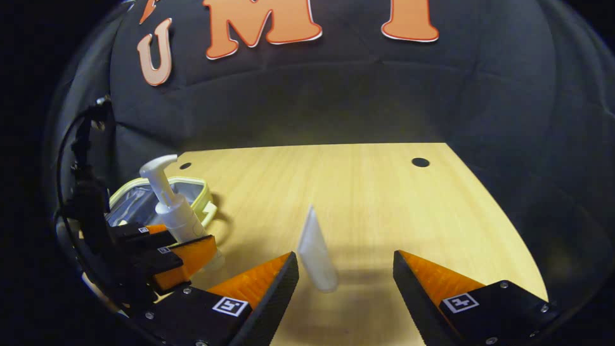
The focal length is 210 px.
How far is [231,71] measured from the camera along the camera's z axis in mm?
522

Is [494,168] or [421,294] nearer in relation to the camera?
[421,294]

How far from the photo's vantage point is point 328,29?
0.397m

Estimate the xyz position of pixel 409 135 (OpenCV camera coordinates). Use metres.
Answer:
(0.321, -0.136, 0.582)

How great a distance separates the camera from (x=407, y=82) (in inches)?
18.12

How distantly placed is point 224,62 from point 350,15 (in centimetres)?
39.0

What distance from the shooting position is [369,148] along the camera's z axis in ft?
1.966

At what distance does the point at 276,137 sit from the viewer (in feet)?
2.240

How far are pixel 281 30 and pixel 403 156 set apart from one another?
52.7 cm

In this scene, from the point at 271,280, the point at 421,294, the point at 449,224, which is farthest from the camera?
the point at 449,224

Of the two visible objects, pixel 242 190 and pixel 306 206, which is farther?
pixel 242 190

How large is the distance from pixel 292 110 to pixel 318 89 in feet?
0.364

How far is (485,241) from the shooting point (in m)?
0.234

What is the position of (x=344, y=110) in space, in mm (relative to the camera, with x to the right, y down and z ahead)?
(105, -209, 567)

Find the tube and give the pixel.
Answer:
(316, 250)

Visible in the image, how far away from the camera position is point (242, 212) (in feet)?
1.460

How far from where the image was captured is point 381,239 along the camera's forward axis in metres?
0.315

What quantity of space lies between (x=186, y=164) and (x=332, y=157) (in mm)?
598
